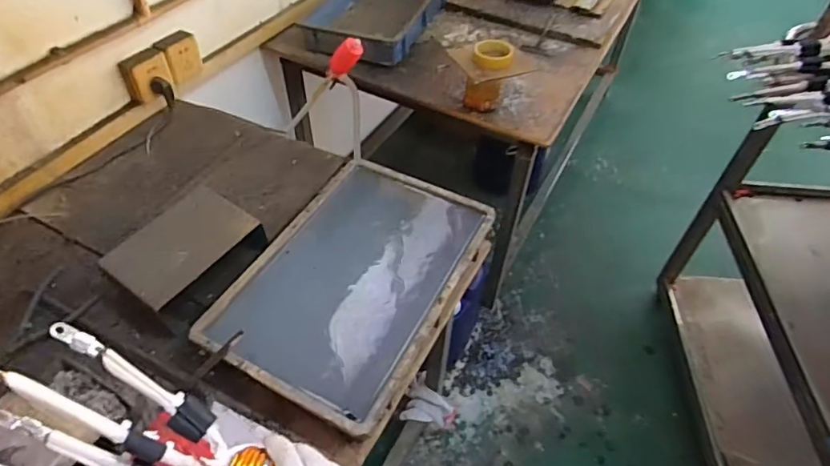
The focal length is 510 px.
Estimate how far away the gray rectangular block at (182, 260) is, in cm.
82.6
